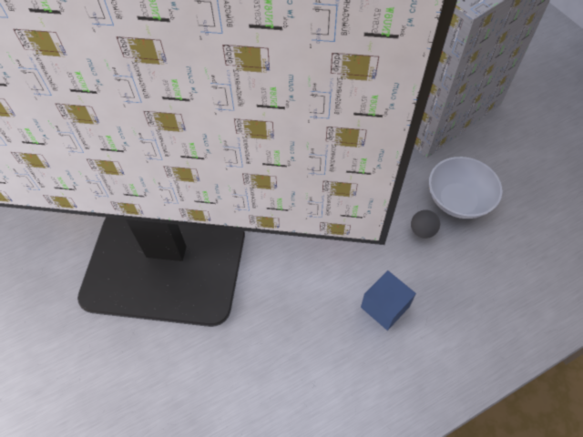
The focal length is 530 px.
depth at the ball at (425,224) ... 771 mm.
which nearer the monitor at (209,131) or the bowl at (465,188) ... The monitor.
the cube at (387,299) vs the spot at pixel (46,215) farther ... The spot at pixel (46,215).
